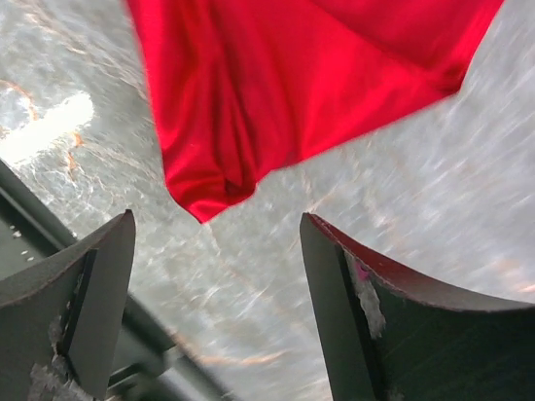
side offset from the fingertips to the red cloth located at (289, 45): Right 3.9 centimeters
the red cloth forward distance from tips along the tool axis: 10.2 centimeters
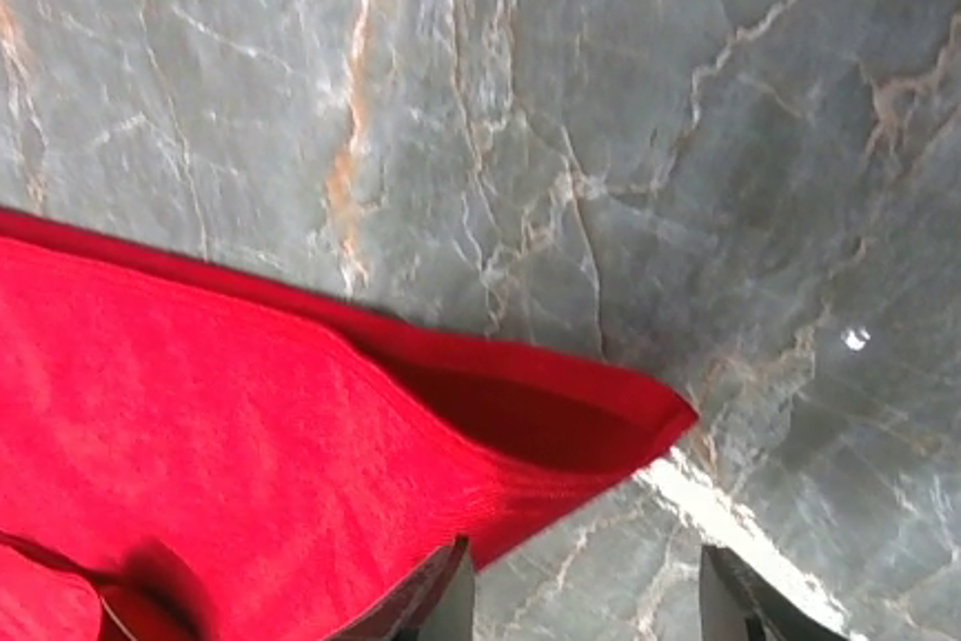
side offset from the fingertips to the red cloth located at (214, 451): Left 10.6 centimeters
the red cloth forward distance from tips along the tool axis: 7.7 centimeters
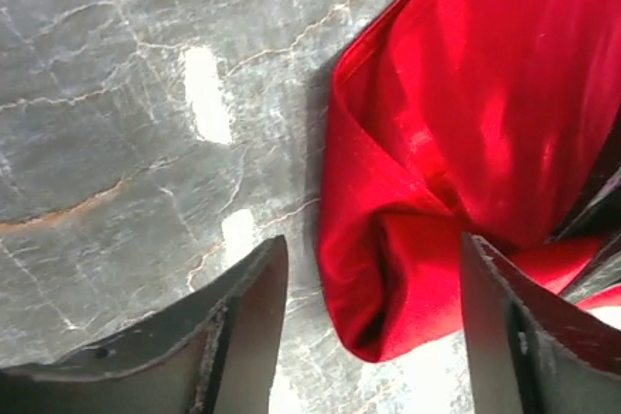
side offset from the fingertips to the red cloth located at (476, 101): Right 4.0 centimeters
the red cloth forward distance from tips along the tool axis: 8.3 centimeters
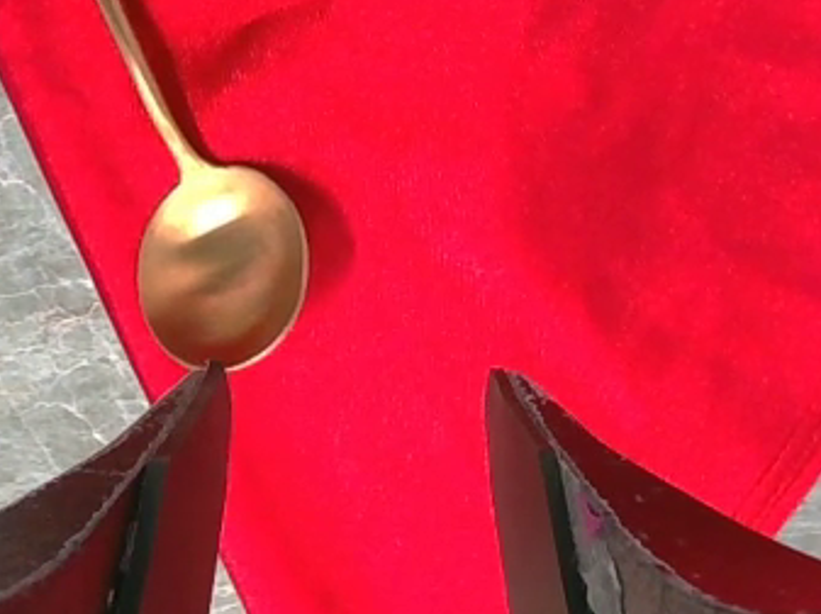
side offset from the fingertips to the red cloth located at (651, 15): Right 6.5 centimeters
the spoon forward distance from tips along the tool axis: 7.7 centimeters
